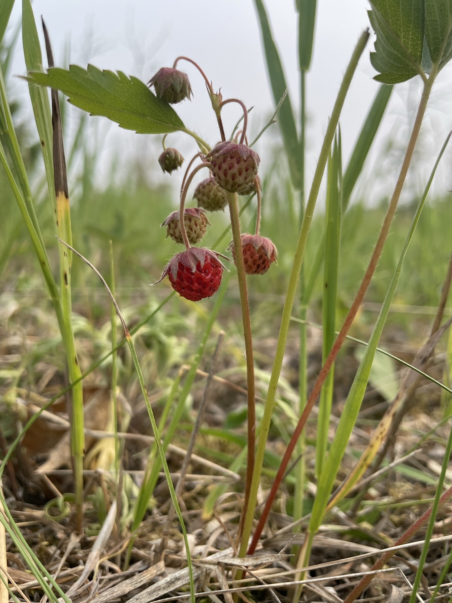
- the reddish stem at pixel [349, 316] depth estimate: 5.8 inches
- the surface at [392, 2] depth estimate: 5.2 inches
- the thin grass stalk at pixel [294, 287] depth estimate: 5.7 inches
- the curved berry stalk at pixel [211, 93] depth estimate: 5.4 inches
- the surface at [395, 31] depth estimate: 5.3 inches
- the drooping berry cluster depth estimate: 5.9 inches
- the green leaf at pixel [113, 98] range from camera: 5.2 inches
- the surface at [156, 99] distance from viewpoint: 5.3 inches
